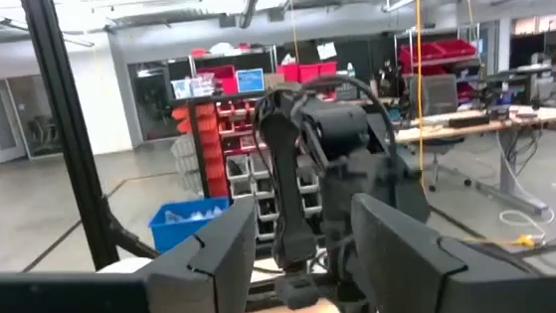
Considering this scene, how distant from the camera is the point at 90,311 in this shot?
3.5 cm

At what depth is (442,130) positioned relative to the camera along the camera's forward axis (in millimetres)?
2323

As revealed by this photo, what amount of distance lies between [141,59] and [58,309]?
5.727 metres

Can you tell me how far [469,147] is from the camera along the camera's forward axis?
13.840ft

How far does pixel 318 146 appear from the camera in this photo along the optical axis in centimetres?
34.1

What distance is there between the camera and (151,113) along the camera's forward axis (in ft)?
17.401

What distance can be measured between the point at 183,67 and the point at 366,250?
464.8 centimetres

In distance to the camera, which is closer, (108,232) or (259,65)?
(108,232)

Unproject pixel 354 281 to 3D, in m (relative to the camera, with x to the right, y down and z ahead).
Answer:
(0.082, 0.134, 0.346)

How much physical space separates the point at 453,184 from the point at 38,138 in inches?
235.73

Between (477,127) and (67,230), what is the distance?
3.681m

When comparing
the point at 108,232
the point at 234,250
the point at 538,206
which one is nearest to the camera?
the point at 234,250

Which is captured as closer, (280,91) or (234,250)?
(234,250)

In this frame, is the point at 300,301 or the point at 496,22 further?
the point at 496,22

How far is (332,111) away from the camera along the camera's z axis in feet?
1.163

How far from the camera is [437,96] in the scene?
134.54 inches

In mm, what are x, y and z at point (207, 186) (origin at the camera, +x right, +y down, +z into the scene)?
(-587, 248, 2666)

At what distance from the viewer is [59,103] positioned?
52.0 cm

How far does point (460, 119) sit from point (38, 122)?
586.6 cm

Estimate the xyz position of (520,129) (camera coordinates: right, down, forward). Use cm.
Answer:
(189.8, -21.0, 252.6)

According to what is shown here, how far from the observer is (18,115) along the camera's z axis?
4.953 m

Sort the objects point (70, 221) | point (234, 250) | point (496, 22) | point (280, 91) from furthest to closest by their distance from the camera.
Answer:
1. point (496, 22)
2. point (70, 221)
3. point (280, 91)
4. point (234, 250)

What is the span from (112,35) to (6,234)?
3.289 m
